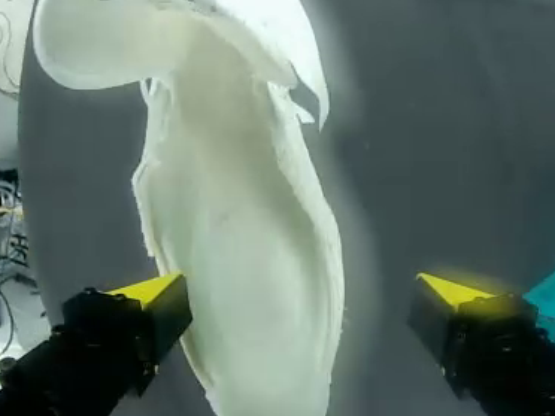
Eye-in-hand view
The spot at 530,279 is at a depth of 23 cm.
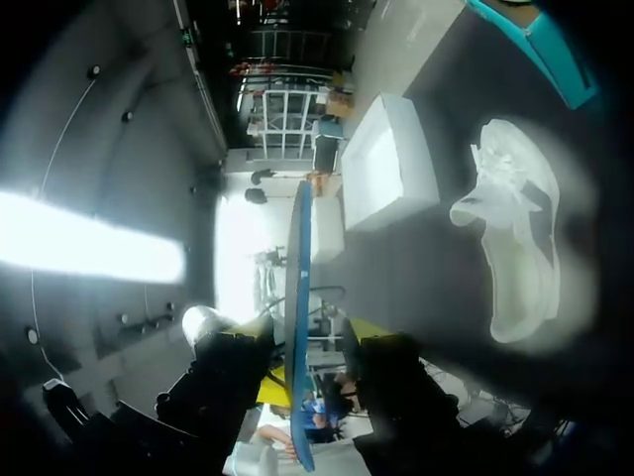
The spot at 211,305 is at a depth of 427 cm.
